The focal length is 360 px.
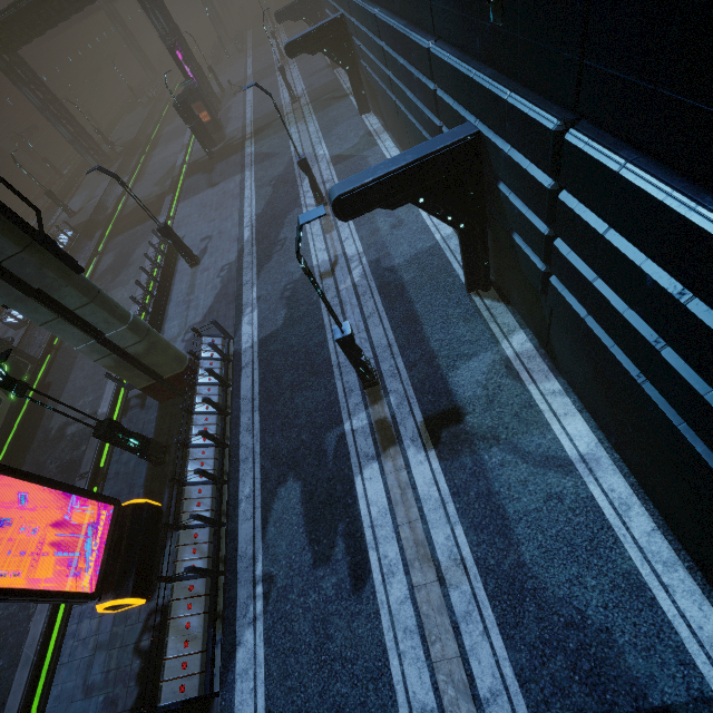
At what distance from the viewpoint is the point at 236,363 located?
13609 mm

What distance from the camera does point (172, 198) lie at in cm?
2753

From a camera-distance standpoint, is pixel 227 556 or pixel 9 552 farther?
pixel 9 552

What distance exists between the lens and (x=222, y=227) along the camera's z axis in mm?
20688

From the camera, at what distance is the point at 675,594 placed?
627 centimetres

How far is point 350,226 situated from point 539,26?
11.6 metres

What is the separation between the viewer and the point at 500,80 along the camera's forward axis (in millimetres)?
6516

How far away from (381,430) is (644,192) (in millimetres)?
7535

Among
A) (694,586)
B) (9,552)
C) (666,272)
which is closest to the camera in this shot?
(666,272)

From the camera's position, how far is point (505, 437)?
8742mm

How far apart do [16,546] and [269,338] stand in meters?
12.5

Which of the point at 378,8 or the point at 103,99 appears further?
the point at 103,99

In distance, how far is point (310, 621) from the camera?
7.95 m

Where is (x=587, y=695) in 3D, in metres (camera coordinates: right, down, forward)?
(3.86, 5.66, 5.95)

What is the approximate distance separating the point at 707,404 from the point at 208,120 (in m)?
38.3

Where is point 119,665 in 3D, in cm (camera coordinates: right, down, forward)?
(-584, 763, 880)

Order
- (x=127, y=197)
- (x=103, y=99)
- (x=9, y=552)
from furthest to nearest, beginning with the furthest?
(x=103, y=99) → (x=127, y=197) → (x=9, y=552)

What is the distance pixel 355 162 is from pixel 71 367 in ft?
63.6

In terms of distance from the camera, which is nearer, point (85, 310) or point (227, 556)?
point (227, 556)

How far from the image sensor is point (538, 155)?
5902 millimetres

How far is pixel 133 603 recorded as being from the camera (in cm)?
905

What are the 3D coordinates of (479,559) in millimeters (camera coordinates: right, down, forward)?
(2597, 4288, 7520)

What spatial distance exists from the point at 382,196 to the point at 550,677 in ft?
32.9
